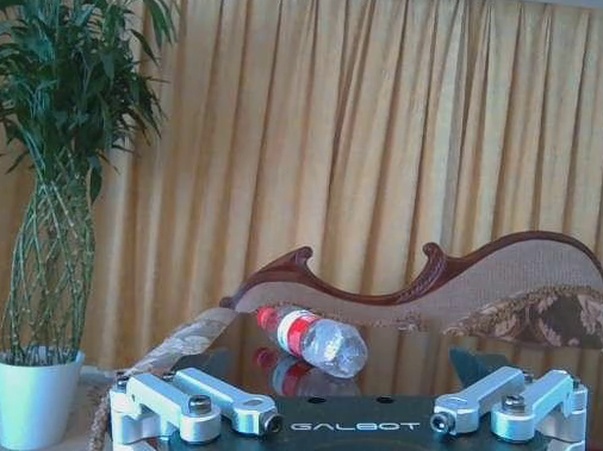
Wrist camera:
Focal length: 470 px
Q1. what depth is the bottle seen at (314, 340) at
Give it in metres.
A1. 0.58

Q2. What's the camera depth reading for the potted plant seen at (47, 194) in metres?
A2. 1.89

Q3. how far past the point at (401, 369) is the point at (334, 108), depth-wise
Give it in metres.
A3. 1.95

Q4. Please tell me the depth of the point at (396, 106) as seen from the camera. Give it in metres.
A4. 2.59

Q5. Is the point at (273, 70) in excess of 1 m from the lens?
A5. Yes.

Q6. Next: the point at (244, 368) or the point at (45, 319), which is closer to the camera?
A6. point at (244, 368)

